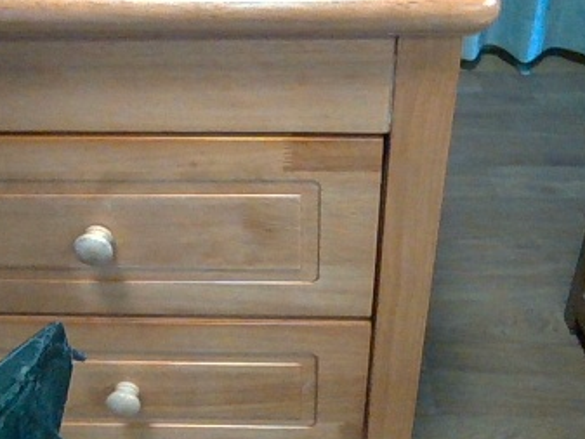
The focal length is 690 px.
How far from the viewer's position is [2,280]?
1.599 feet

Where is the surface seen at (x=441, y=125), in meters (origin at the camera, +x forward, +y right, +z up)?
(0.413, 0.089, 0.056)

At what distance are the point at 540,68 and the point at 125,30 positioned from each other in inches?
53.10

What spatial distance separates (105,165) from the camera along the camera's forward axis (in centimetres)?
43.4

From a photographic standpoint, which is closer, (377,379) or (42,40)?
(42,40)

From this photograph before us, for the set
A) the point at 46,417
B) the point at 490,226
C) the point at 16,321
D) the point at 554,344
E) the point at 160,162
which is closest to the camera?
the point at 46,417

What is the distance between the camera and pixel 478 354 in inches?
32.27

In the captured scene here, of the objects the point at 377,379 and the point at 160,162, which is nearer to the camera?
the point at 160,162

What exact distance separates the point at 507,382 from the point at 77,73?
597 mm

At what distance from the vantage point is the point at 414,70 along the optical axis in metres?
0.392

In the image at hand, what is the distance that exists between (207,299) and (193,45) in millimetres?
189

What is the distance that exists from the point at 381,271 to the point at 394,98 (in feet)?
0.424

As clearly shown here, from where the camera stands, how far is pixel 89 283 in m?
0.488

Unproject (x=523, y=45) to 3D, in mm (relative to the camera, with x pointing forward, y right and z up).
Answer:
(1491, 503, 379)

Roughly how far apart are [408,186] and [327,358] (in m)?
0.161

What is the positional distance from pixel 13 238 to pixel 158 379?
0.158m

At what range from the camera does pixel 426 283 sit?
482 millimetres

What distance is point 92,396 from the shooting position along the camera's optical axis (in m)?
0.554

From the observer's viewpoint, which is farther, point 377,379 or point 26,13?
point 377,379

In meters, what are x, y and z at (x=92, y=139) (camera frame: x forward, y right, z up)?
(0.424, -0.124, 0.050)

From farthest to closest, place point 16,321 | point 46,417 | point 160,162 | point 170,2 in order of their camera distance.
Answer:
point 16,321 > point 160,162 > point 170,2 > point 46,417

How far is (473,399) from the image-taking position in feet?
2.506

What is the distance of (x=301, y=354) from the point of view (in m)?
0.524
